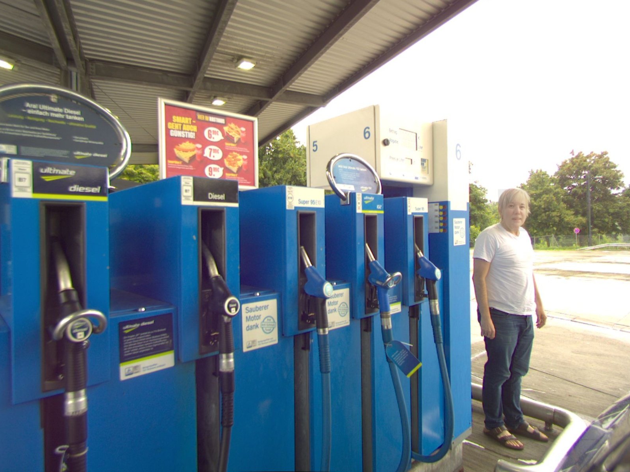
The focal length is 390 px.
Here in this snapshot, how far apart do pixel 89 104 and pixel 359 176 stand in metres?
1.19

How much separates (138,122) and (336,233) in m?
0.95

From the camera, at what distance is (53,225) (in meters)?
1.46

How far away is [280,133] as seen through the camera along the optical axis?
1651 mm

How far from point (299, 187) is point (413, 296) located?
27.8ft

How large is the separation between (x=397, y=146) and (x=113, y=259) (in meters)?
1.68

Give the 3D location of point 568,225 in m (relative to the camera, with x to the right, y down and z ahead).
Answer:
(31.22, -1.28, 50.52)

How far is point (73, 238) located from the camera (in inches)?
45.7

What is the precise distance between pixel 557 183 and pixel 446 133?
189ft

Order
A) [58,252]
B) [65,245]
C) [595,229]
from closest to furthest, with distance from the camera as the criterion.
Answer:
[65,245] < [58,252] < [595,229]

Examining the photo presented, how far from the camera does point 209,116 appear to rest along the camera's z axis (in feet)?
4.31

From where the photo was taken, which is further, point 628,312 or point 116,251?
point 628,312

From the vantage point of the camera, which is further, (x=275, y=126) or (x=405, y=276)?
(x=405, y=276)

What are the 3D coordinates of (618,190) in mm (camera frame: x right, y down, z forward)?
(39170, -5691, 53441)

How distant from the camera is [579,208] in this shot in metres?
52.5

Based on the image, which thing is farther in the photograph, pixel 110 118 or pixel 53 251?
pixel 53 251

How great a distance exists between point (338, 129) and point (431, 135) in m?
0.50

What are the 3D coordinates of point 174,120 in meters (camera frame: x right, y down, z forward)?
(-0.53, -0.42, 1.43)

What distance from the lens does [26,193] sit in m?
1.63

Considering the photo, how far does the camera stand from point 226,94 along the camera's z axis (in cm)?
153

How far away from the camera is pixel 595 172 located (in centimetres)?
5051

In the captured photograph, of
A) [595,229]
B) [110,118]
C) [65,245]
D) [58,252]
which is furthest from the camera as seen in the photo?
[595,229]

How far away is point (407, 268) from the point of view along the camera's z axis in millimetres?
16790
